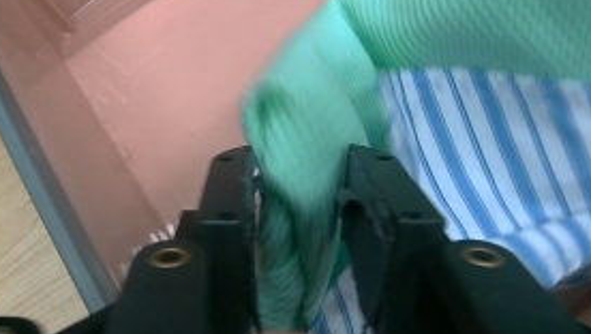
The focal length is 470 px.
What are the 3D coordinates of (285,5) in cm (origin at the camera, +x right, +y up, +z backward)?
(-0.5, 8.0, -23.5)

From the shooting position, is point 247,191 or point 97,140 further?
point 97,140

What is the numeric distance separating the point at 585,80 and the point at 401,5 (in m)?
0.06

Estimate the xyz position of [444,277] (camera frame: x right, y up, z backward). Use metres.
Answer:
(0.022, -0.016, -0.069)

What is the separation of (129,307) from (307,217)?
0.168 feet

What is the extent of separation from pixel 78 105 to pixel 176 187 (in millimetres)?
60

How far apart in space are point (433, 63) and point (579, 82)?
0.136 feet

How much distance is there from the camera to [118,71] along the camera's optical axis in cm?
22.8

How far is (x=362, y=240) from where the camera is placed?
0.288ft

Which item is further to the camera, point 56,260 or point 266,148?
point 56,260

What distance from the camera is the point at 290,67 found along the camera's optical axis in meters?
0.12

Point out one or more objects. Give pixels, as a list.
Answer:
- striped cloth (540, 150)

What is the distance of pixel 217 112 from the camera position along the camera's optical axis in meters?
0.22

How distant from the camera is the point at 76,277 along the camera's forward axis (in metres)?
0.10

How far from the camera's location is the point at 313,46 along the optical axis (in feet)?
0.41

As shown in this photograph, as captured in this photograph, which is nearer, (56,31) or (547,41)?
(547,41)

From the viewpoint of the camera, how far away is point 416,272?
0.251ft

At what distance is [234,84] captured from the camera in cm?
22.1
